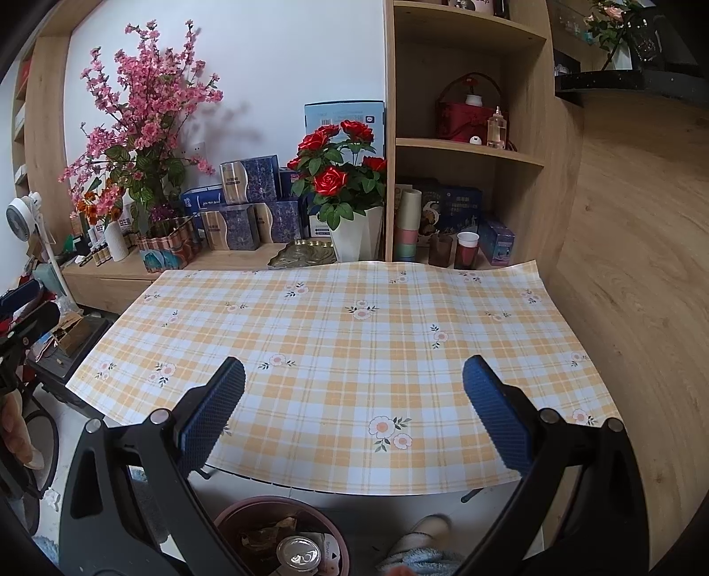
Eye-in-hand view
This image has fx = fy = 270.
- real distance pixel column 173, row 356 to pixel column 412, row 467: 49.9 cm
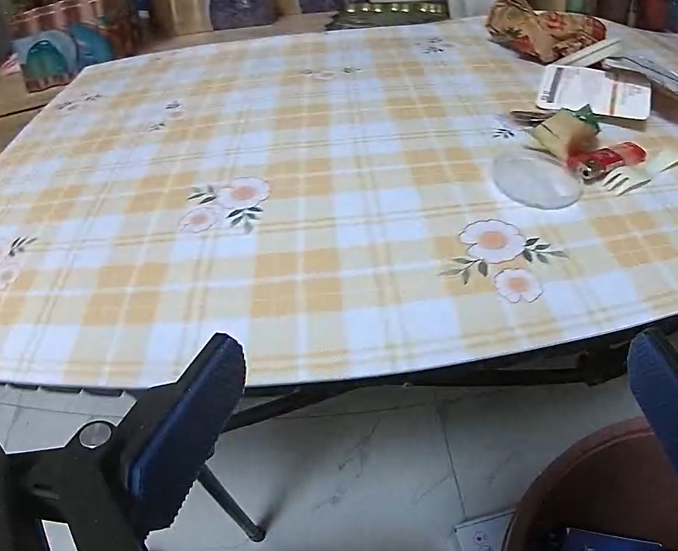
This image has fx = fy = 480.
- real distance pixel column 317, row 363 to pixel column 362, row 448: 52.3 cm
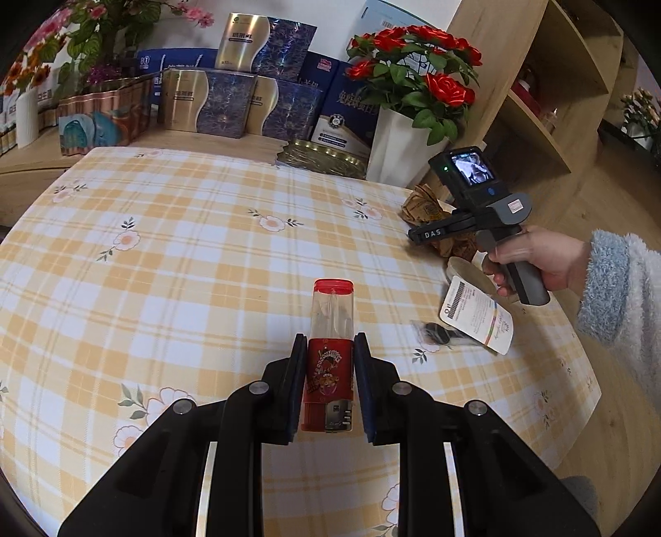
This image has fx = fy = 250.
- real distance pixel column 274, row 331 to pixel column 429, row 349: 15.4 cm
